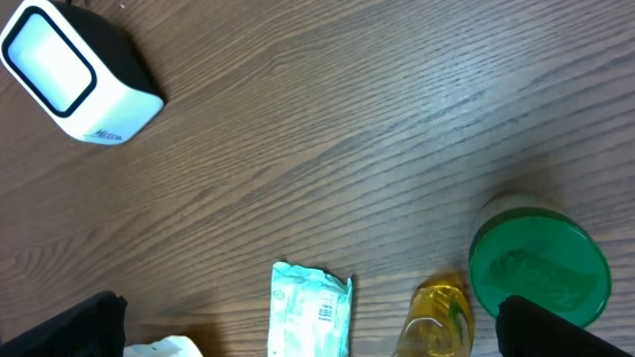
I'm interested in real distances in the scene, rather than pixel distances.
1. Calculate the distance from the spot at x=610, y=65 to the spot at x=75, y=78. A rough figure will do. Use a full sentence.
The spot at x=75, y=78 lies at a distance from the spot at x=610, y=65 of about 42cm.
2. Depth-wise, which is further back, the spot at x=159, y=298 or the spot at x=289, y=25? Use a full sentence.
Out of the spot at x=159, y=298 and the spot at x=289, y=25, the one further from the camera is the spot at x=159, y=298.
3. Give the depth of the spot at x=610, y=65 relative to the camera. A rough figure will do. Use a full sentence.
Measured from the camera, the spot at x=610, y=65 is 23cm away.
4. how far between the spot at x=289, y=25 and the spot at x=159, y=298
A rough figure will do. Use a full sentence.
The distance from the spot at x=289, y=25 to the spot at x=159, y=298 is 32cm.
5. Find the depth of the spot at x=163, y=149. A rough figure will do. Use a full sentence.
The image puts the spot at x=163, y=149 at a depth of 39cm.
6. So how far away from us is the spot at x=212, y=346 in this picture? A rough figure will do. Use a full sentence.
The distance between the camera and the spot at x=212, y=346 comes out to 40cm.
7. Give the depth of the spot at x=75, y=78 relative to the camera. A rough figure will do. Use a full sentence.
Relative to the camera, the spot at x=75, y=78 sits at a depth of 33cm.
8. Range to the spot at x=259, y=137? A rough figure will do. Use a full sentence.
The image puts the spot at x=259, y=137 at a depth of 34cm.
